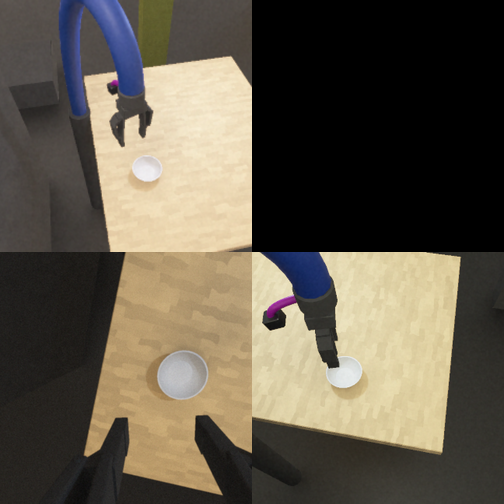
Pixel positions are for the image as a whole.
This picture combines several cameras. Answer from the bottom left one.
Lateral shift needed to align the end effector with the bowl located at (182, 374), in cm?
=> It comes to 6.5 centimeters to the right.
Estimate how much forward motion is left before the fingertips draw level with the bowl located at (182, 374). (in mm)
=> Approximately 221 millimeters.
